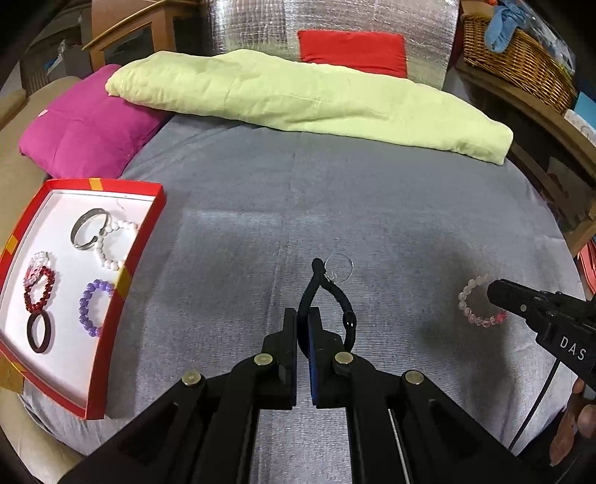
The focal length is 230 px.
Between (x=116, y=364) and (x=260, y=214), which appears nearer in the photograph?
(x=116, y=364)

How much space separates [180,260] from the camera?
205mm

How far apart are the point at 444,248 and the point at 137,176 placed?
1.401ft

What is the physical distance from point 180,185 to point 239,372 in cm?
27.8

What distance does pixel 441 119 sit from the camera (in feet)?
1.098

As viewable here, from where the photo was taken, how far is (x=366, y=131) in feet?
1.153

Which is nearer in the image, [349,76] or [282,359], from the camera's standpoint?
[282,359]

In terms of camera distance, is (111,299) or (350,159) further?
(350,159)

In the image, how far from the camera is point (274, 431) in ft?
0.410

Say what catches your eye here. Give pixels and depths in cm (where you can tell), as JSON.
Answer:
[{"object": "red cushion", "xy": [352, 50]}, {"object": "lime green folded blanket", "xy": [306, 97], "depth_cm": 31.5}, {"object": "magenta pillow", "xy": [85, 127]}, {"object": "wicker basket", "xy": [518, 60]}, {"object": "black cord bracelet", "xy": [337, 298]}, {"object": "grey bedspread", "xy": [391, 209], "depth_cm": 24.7}]

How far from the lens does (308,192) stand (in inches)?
10.32

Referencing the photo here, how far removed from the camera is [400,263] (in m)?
0.203

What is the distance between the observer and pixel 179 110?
0.314m

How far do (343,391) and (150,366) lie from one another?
164mm

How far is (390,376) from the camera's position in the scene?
0.072m

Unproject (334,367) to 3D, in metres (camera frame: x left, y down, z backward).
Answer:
(-0.014, 0.041, -0.076)

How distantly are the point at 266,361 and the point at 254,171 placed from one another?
0.262 m

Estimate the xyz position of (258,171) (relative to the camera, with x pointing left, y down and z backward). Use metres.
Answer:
(0.052, -0.111, -0.287)
